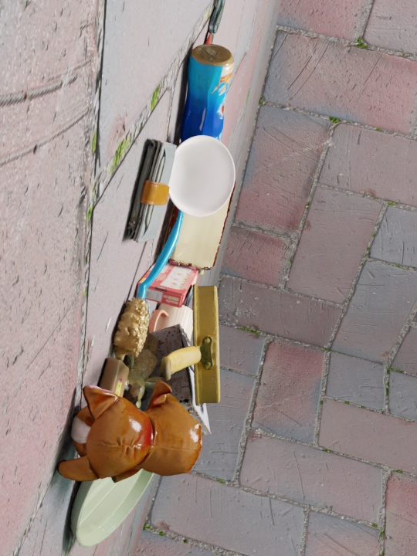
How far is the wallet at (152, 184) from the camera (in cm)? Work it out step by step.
Edges: (163, 142), (140, 242)
Physical size ≈ 13.3 cm
Size in pixels = √((163 - 140)² + (242 - 142)²) = 103 px
Focal length ≈ 710 px
Distance from the camera = focal length · physical size / size in pixels = 710 · 13.3 / 103 = 91.7 cm
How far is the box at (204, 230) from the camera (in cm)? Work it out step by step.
Edges: (231, 195), (212, 267)
Physical size ≈ 12.9 cm
Size in pixels = √((231 - 212)² + (267 - 195)²) = 74 px
Distance from the camera = focal length · physical size / size in pixels = 710 · 12.9 / 74 = 123.8 cm
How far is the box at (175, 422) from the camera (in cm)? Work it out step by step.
Edges: (170, 327), (176, 475)
Physical size ≈ 27.2 cm
Size in pixels = √((176 - 170)² + (475 - 327)²) = 148 px
Distance from the camera = focal length · physical size / size in pixels = 710 · 27.2 / 148 = 130.5 cm
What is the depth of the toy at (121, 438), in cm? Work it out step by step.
Edges: (58, 463), (199, 455)
Physical size ≈ 18.1 cm
Size in pixels = √((199 - 58)² + (463 - 455)²) = 141 px
Distance from the camera = focal length · physical size / size in pixels = 710 · 18.1 / 141 = 91.1 cm
